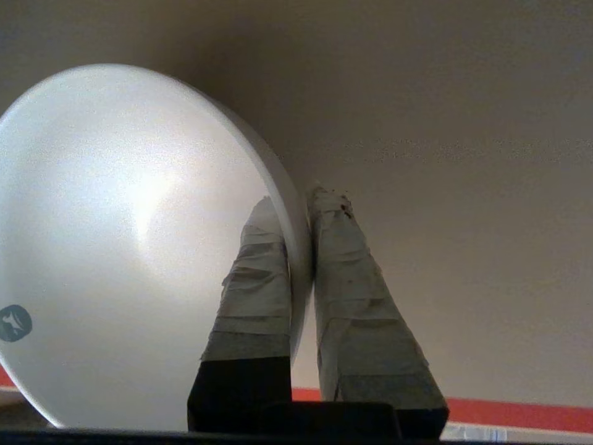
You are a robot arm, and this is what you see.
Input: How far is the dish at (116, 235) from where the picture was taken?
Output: It's roughly 163 mm from the lens.
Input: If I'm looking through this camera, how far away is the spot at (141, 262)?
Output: It's 166 mm away.
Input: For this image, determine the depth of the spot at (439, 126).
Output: Somewhere near 204 mm.
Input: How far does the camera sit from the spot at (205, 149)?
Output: Around 151 mm.
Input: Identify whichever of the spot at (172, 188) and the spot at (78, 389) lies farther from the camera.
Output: The spot at (172, 188) is further away.
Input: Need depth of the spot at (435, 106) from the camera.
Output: That's 206 mm.
